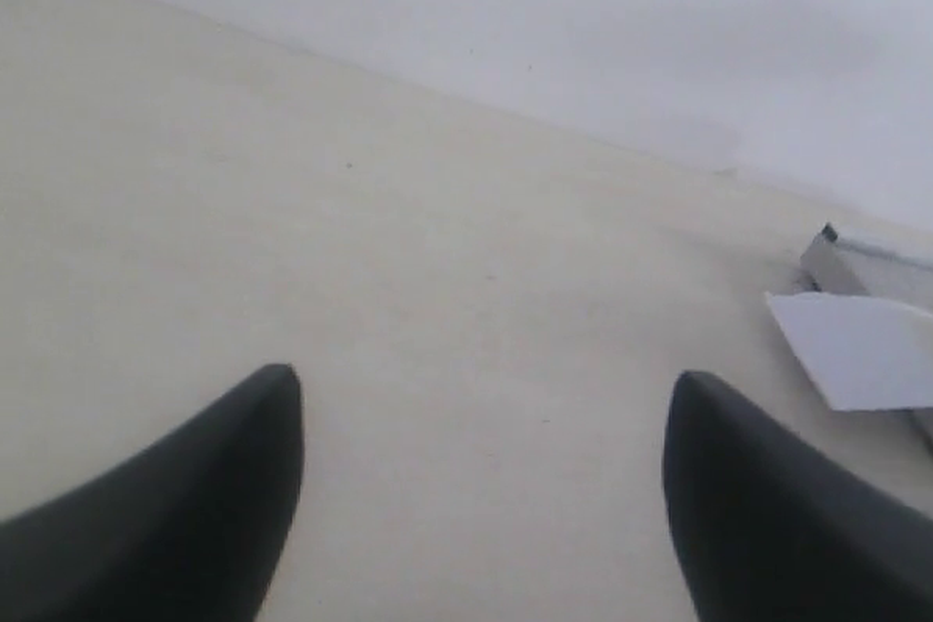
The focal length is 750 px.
Operator question: is the paper near column 872, row 352 on the right of the gripper?
yes
If the hand keeps moving straight where it points, how far until the fingertips are level with the paper near column 872, row 352? (Unit: mm)
about 322 millimetres
